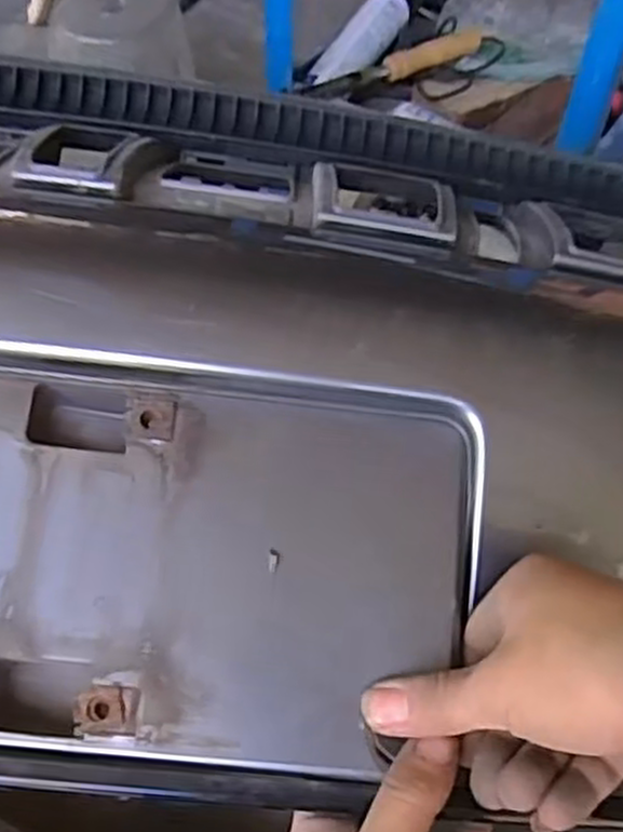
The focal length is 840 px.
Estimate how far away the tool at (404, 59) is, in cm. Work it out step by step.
Opposite edges: (308, 94), (486, 34)
Real span parallel to the image plane ≈ 20.5 cm
Span in pixels = √((486 − 308)² + (94 − 34)²) = 188 px
Depth = focal length × real span ÷ span in pixels = 840 × 20.5 ÷ 188 = 91.6 cm
